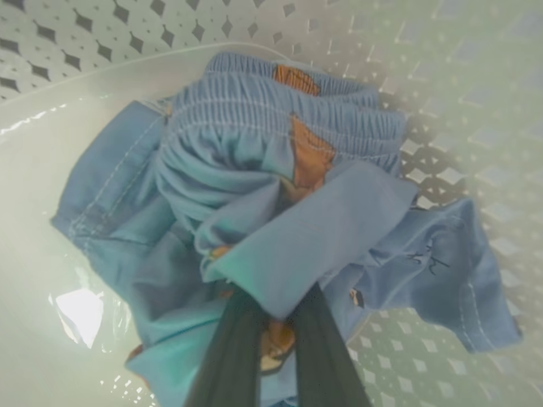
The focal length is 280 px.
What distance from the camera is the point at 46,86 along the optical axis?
5.22 inches

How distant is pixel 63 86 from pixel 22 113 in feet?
0.094

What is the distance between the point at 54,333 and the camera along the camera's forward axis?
216 millimetres

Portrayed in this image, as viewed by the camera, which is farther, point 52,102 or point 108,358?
point 108,358

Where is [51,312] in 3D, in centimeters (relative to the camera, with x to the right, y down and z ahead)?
(-17.3, 8.6, 21.4)

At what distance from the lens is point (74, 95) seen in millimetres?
146

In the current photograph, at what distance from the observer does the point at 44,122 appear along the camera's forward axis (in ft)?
0.515

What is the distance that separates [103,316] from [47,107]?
0.519 feet

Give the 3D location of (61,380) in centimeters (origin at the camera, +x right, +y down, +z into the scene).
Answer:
(-16.9, 14.2, 21.3)

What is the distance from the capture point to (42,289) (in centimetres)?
21.0

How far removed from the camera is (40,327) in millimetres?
214

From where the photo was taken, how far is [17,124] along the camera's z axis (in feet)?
0.487

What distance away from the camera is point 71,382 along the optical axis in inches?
8.43

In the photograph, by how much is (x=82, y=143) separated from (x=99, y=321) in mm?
139

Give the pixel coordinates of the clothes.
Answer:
(263,186)

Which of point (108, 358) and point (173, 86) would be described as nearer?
point (173, 86)

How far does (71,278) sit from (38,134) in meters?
0.110
